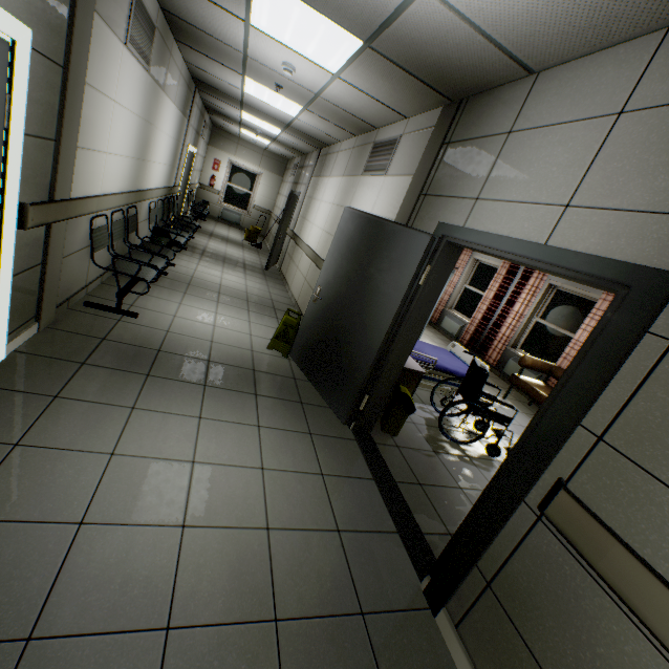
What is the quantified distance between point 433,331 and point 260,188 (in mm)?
9362

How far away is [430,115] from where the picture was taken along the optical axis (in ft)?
12.0

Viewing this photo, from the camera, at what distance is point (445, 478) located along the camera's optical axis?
11.0 feet

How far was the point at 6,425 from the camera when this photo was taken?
6.84ft

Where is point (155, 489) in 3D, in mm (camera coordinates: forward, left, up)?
(2074, 1106, -956)

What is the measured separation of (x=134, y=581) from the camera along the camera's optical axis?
1.60m

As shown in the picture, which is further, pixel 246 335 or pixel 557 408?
pixel 246 335

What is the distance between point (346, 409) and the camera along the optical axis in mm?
3467

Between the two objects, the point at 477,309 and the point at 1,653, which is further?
the point at 477,309

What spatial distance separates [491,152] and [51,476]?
3.66 metres

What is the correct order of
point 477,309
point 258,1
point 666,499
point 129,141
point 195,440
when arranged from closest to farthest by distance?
point 666,499
point 195,440
point 258,1
point 129,141
point 477,309

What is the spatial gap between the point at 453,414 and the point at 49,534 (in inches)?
170

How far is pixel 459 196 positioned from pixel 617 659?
2847 millimetres

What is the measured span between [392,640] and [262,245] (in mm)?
12279

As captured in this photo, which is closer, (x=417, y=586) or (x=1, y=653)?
(x=1, y=653)

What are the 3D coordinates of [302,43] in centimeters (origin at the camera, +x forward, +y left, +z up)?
(333, 32, 289)

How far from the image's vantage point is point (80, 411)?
2.40m

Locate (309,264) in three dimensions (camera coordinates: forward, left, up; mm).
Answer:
(6660, 493, 1384)

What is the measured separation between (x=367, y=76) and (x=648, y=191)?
2.96 metres

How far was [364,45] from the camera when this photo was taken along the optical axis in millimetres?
2932

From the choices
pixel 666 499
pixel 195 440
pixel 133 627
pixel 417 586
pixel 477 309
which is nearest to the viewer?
pixel 666 499

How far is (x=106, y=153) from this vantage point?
3.52m

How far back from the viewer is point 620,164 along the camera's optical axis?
5.57 feet
